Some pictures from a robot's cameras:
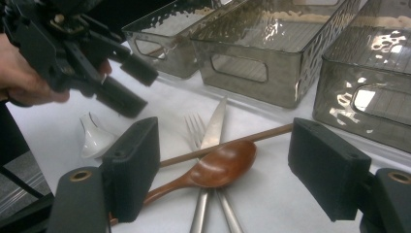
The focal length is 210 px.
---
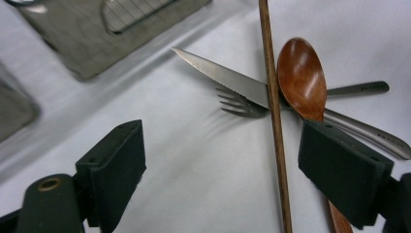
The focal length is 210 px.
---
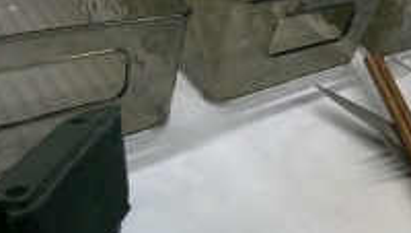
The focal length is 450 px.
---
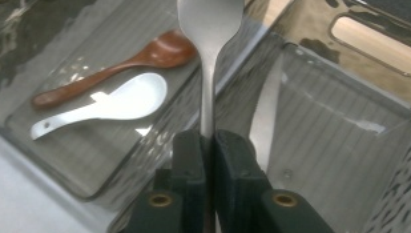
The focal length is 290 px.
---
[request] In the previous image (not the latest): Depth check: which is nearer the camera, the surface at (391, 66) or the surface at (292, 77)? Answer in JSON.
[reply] {"value": "surface at (292, 77)"}
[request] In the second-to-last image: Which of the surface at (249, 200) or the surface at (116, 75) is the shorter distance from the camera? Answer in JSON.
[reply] {"value": "surface at (249, 200)"}
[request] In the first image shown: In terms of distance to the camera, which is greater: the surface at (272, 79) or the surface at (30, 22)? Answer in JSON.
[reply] {"value": "surface at (272, 79)"}
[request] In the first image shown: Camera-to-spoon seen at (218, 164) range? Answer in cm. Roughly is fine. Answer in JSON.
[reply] {"value_cm": 19}
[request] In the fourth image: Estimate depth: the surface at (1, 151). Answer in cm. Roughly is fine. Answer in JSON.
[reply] {"value_cm": 26}
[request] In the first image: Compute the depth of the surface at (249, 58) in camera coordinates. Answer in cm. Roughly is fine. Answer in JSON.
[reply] {"value_cm": 24}
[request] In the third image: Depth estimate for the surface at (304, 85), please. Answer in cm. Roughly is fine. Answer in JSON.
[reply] {"value_cm": 33}
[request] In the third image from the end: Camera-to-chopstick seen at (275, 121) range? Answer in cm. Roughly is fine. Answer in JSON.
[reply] {"value_cm": 17}
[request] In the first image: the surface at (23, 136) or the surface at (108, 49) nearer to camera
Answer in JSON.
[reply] {"value": "surface at (108, 49)"}
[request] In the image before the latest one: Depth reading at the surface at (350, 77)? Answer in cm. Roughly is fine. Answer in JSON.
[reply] {"value_cm": 35}
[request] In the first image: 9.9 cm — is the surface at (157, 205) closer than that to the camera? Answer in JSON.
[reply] {"value": false}
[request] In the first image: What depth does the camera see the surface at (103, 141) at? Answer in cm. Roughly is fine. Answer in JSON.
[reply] {"value_cm": 28}
